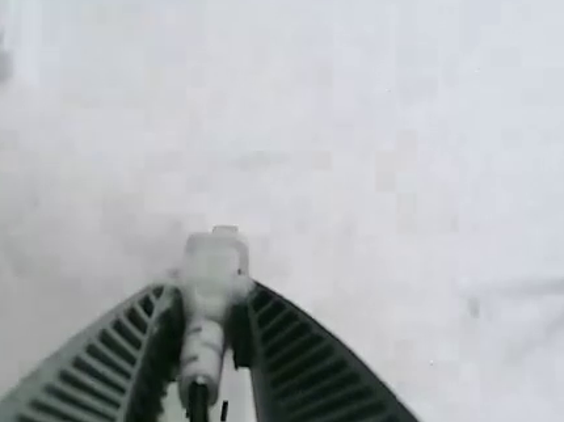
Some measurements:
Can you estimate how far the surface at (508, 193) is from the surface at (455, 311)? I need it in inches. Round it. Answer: Roughly 2 in.
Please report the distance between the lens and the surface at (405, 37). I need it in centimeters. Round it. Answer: Somewhere near 28 cm.
